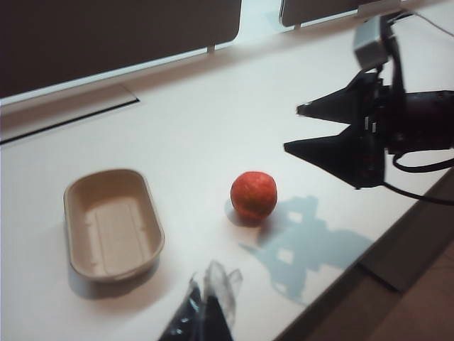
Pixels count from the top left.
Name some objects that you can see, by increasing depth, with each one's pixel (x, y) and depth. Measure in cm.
red apple: [253, 195]; 46.3 cm
beige plastic tray: [115, 233]; 47.1 cm

